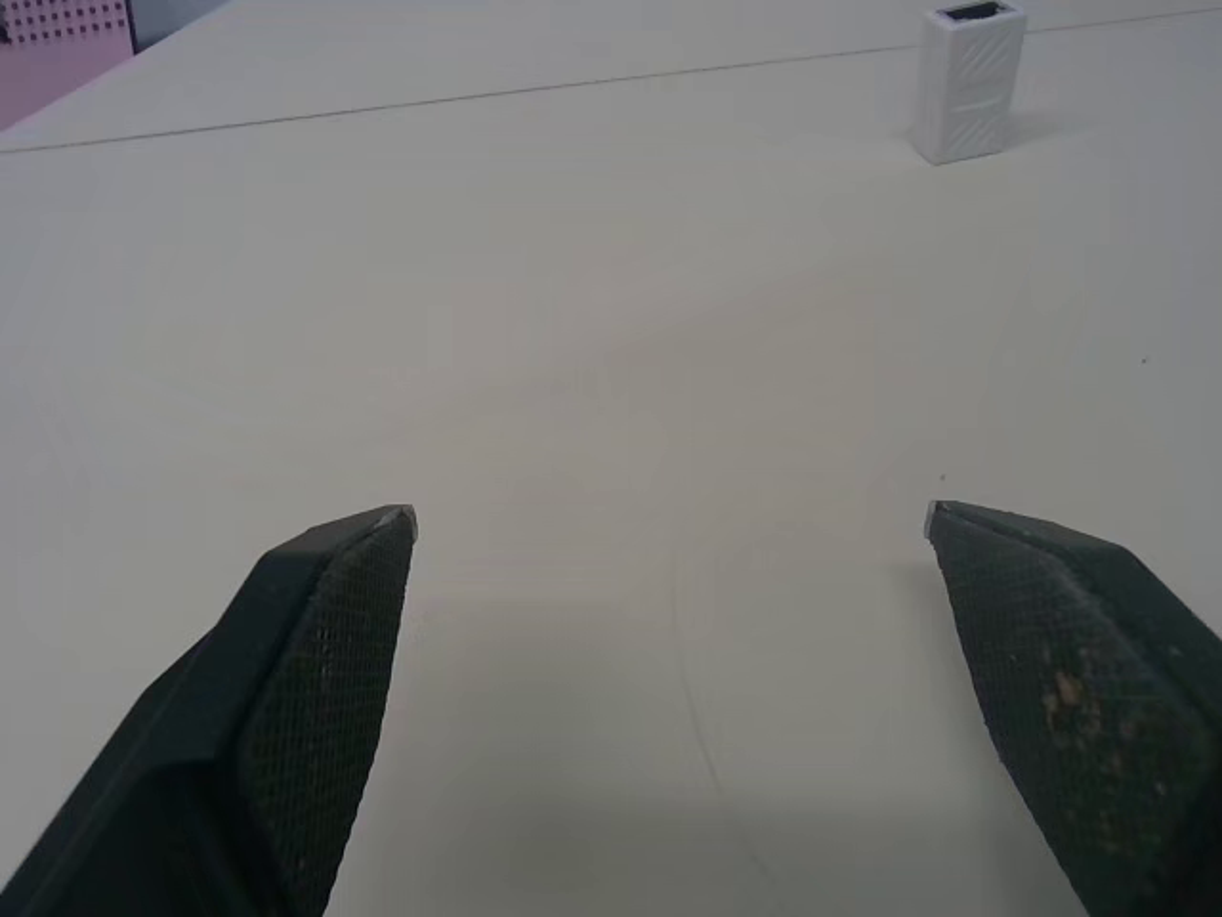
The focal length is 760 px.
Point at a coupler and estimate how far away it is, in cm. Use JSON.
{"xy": [970, 79], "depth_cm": 19.8}
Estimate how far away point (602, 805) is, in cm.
10.0
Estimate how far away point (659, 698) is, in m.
0.11
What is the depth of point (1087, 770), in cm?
6.8
